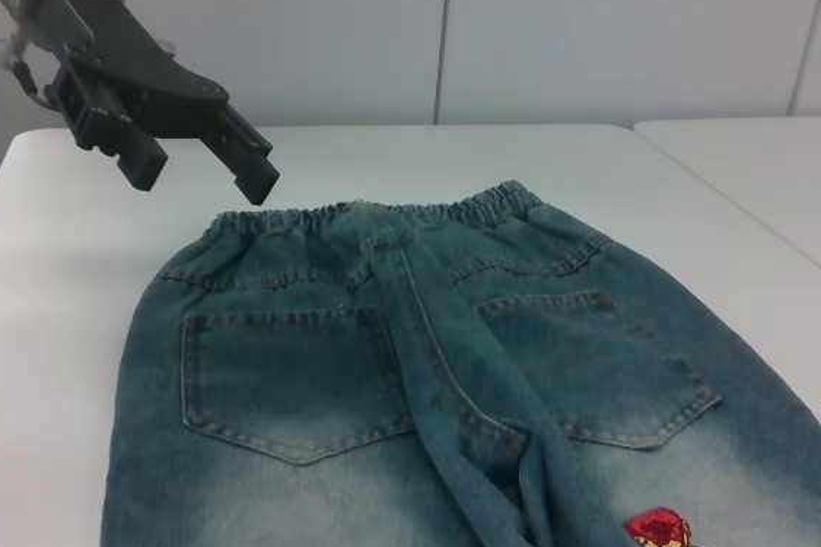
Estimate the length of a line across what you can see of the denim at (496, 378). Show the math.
Actual size ~ 33.8 cm
Edges: (118, 378), (777, 378)
Size in pixels = 777 - 118 = 659 px
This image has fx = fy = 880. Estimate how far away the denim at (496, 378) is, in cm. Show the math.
Depth = focal length * actual size / size in pixels = 880 * 33.8 / 659 = 45.1 cm
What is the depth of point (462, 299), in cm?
50.1
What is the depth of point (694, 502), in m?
0.386
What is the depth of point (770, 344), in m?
0.513
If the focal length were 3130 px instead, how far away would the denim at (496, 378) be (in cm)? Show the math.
Depth = focal length * actual size / size in pixels = 3130 * 33.8 / 659 = 160.5 cm
